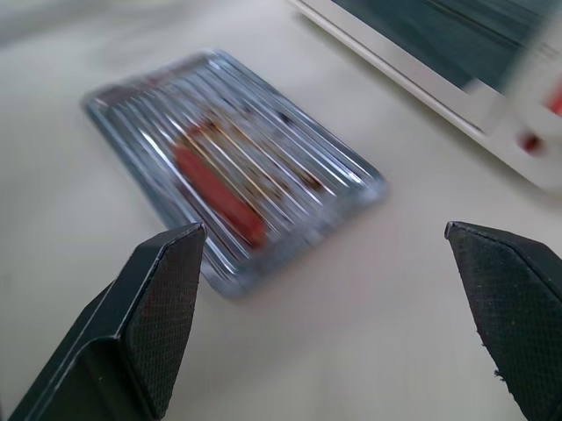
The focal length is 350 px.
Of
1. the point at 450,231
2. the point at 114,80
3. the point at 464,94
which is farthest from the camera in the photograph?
the point at 114,80

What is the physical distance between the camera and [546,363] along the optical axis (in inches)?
2.48

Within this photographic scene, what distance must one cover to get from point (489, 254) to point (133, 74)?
34.8cm

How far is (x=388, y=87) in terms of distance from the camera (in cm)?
32.3

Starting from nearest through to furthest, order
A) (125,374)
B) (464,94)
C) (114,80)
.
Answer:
(125,374) → (464,94) → (114,80)

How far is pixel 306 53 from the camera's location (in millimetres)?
356

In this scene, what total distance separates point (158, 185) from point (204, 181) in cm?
3.4

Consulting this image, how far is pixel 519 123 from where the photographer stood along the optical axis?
20.6 cm

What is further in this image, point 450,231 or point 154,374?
point 450,231

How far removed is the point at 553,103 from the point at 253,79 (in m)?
0.235

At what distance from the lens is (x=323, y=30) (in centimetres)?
38.2

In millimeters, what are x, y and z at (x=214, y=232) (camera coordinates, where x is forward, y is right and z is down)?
(229, -41, 15)

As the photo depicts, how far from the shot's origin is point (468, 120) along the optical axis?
0.235 m

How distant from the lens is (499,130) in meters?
0.217

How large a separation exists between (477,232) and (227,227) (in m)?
0.166

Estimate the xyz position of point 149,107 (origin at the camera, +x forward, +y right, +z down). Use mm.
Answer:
(308, -113, -92)

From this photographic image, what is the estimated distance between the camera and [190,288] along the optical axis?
0.287 feet

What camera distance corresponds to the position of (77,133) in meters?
0.288

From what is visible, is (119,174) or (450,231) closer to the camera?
(450,231)

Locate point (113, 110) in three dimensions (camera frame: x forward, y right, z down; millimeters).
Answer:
(304, -143, -88)

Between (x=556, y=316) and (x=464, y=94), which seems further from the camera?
(x=464, y=94)

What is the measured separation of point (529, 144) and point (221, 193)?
20.0 centimetres

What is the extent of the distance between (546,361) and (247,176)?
0.215 meters
